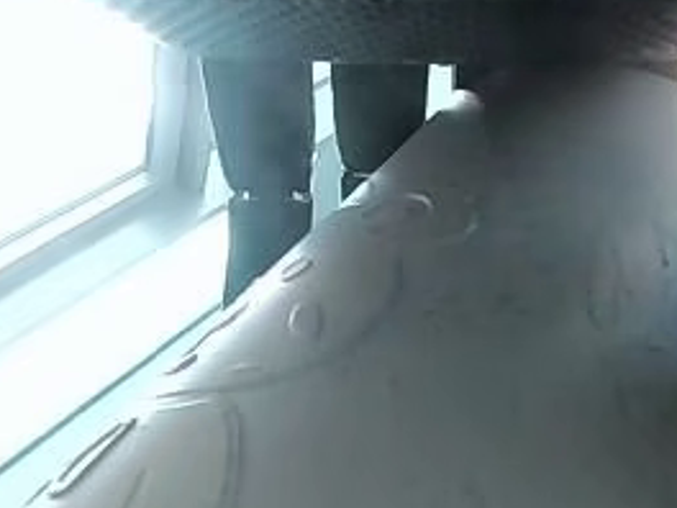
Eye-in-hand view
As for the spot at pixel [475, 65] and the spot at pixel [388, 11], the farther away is the spot at pixel [475, 65].
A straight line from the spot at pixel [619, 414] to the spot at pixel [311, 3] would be two inches long.
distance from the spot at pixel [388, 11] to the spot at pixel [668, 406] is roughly two inches
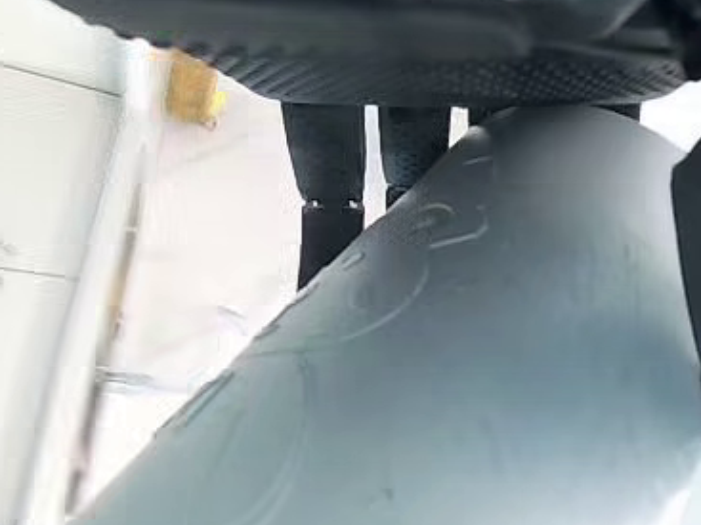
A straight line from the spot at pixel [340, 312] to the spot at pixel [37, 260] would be forty-eight inches long.
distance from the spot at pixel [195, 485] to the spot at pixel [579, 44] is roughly three inches
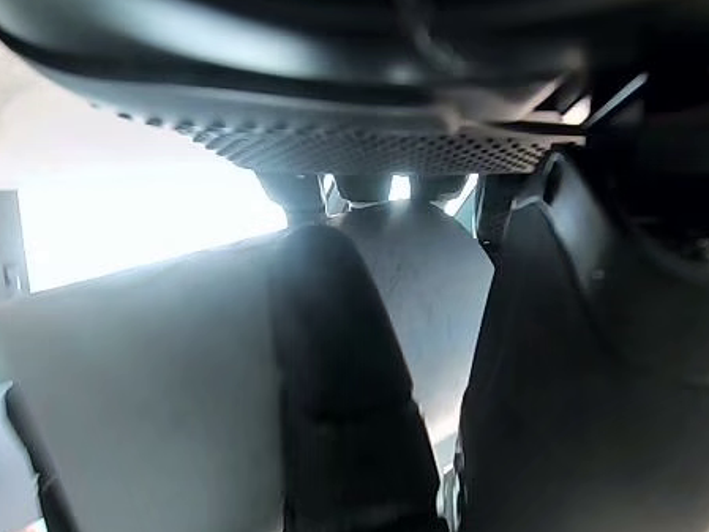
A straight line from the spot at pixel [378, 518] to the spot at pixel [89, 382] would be two inches long.
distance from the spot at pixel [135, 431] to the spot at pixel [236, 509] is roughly one inch
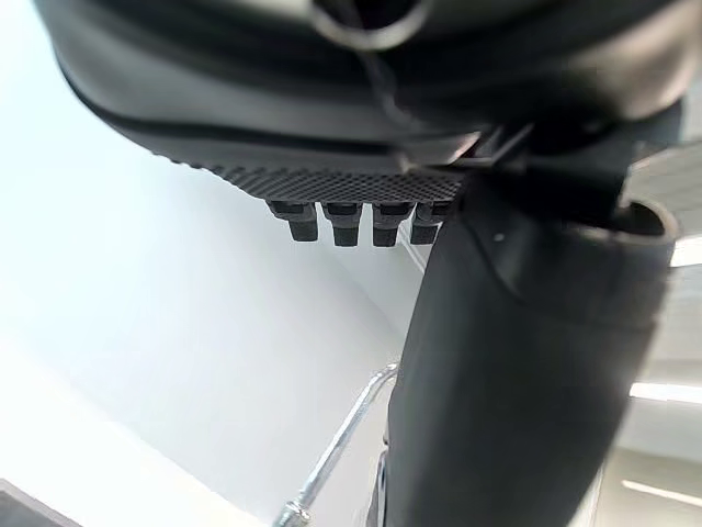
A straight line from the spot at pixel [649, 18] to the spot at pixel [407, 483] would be three inches long.
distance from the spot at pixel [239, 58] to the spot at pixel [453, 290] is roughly two inches
